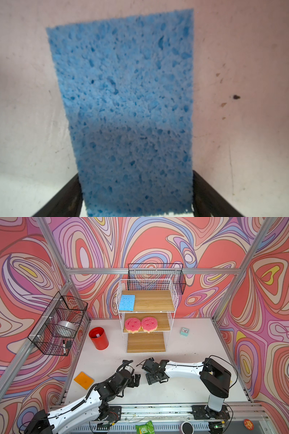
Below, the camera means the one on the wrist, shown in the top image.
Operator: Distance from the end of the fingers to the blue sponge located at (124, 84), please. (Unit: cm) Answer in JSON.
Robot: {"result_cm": 6.8}
